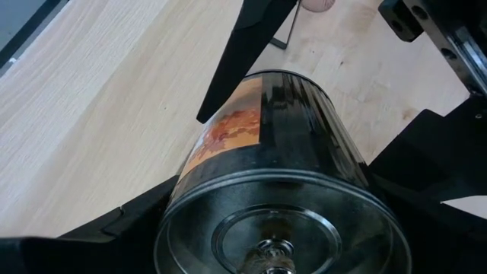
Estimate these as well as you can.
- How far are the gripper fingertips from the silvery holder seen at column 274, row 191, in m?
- 0.032 m
